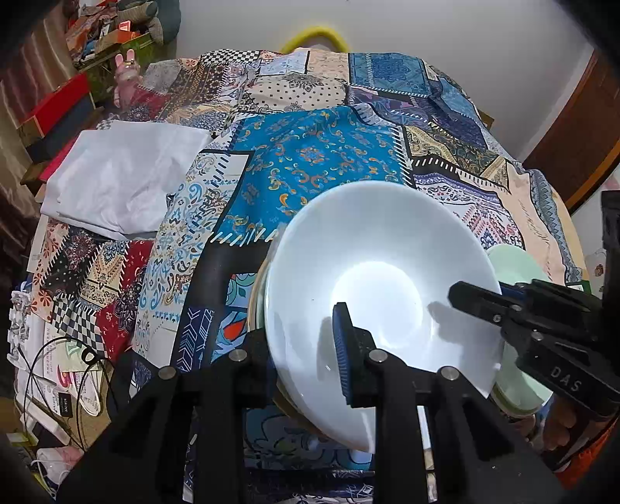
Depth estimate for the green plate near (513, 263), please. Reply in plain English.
The range from the camera to the green plate near (513, 263) is 0.203 m.
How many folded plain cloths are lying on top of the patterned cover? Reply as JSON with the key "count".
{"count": 1}
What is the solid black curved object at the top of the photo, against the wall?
The curved object against the wall is yellow, not black.
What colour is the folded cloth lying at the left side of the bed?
The folded cloth is white.
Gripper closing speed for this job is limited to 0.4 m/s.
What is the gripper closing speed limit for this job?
0.4 m/s
